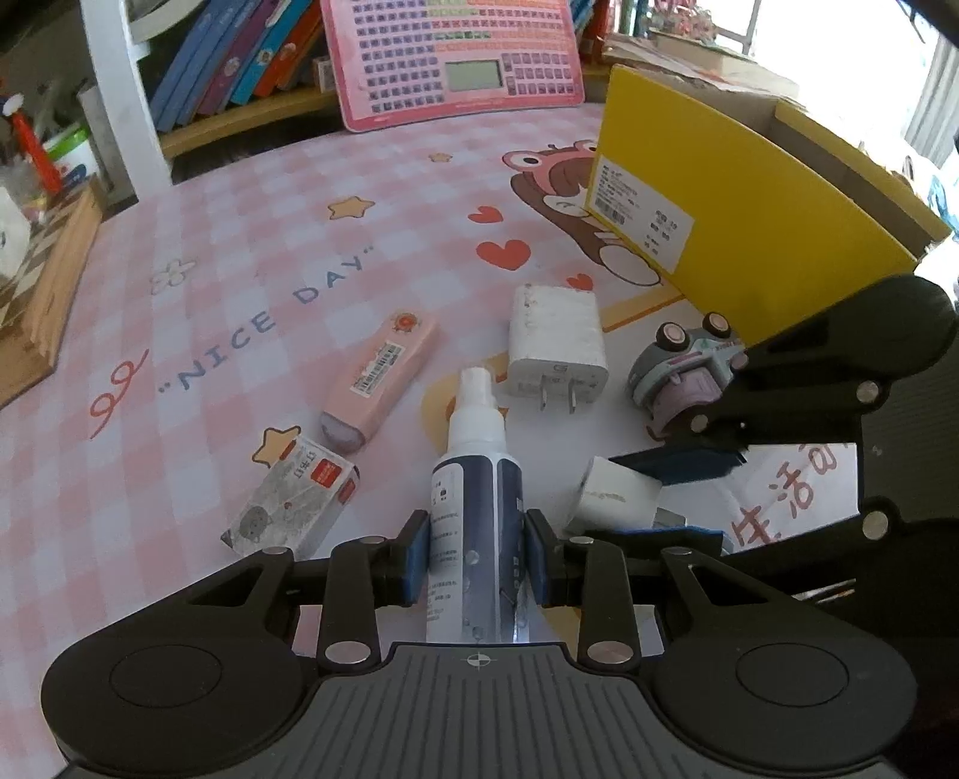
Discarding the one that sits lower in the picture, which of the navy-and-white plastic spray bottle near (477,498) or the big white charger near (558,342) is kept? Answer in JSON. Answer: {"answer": "the big white charger"}
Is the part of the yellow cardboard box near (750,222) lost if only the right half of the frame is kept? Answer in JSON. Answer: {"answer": "no"}
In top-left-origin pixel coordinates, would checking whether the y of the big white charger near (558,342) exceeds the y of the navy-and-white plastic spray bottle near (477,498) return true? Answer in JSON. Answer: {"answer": "no"}
